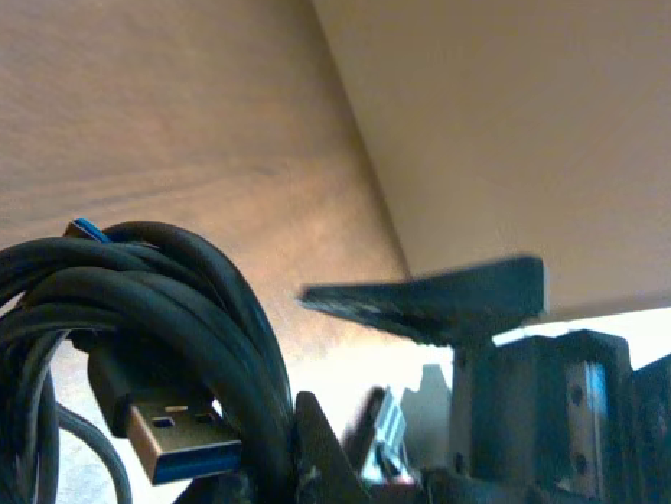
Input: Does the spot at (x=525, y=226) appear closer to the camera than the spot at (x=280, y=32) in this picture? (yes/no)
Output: no
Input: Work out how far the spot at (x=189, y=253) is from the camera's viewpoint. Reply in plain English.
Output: Somewhere near 0.10 meters.
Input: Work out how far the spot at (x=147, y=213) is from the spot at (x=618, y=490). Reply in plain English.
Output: It comes to 0.31 meters.
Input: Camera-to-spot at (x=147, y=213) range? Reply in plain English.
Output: About 0.34 meters from the camera.
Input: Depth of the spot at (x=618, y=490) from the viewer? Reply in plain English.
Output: Around 0.14 meters.
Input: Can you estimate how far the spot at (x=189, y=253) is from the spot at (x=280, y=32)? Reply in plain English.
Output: My estimate is 0.66 meters.
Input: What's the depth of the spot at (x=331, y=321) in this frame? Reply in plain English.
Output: Approximately 0.57 meters.
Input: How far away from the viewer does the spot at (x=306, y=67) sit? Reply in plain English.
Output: Roughly 0.74 meters from the viewpoint.
